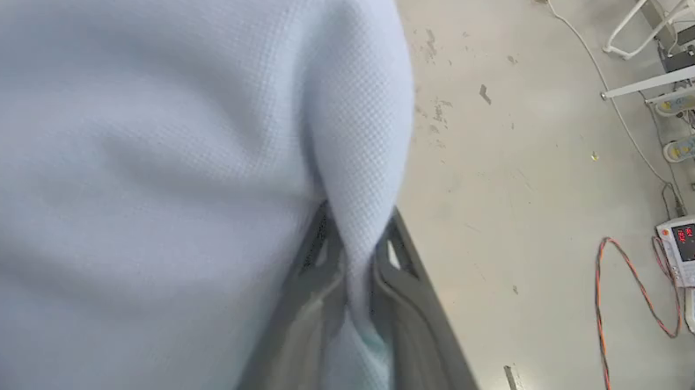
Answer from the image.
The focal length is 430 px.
**In this picture, how far from the camera is the red display located at (x=692, y=252)? Give it in metres.**
1.79

**camera to point (x=488, y=202) distance pls
Give it in metres.**
1.09

**What's the distance from my viewpoint to point (x=629, y=164)? Give it in metres.**
1.75

**What is the true 3D distance from point (x=653, y=135) to the red display located at (x=692, y=252)? Give it in metres.**
0.58

**What depth would a depth sensor at the camera report for point (x=628, y=132)? Give it in metres.**
1.84

**Point (x=653, y=135) is how far from the camera? Give it in metres.**
2.04

**distance camera point (x=669, y=316)
Give it in metres.**
1.62

